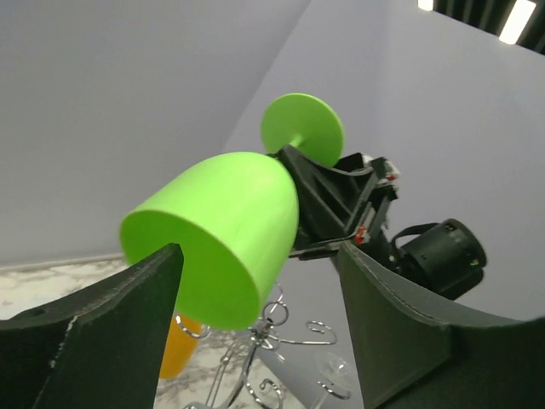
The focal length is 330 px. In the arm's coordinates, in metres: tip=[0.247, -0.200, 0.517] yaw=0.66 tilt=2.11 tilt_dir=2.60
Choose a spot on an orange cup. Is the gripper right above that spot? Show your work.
Orange cup: at (180, 345)
Where the gripper would land: (257, 256)
Error right in the picture ≈ 0.018 m, ignoring height (the point only appears left of the landing spot because of the viewpoint)
Error up in the picture ≈ 0.260 m, ignoring height (the point only appears below the landing spot because of the viewpoint)
Picture right, in the arm's axes = (cos(yaw), sin(yaw)) = (cos(0.66), sin(0.66)) = (0.790, 0.613)
Picture up, in the arm's axes = (-sin(yaw), cos(yaw)) = (-0.613, 0.790)
Move = error right · picture right + error up · picture up = 0.018 · (0.790, 0.613) + 0.260 · (-0.613, 0.790) = (-0.145, 0.216) m
Goal = tip + move = (0.247, -0.200) + (-0.145, 0.216) = (0.102, 0.016) m
Length of the move = √((-0.145)² + 0.216²) = 0.260 m
Lined up (within 0.02 m)? 0.260 ≥ 0.02, so no
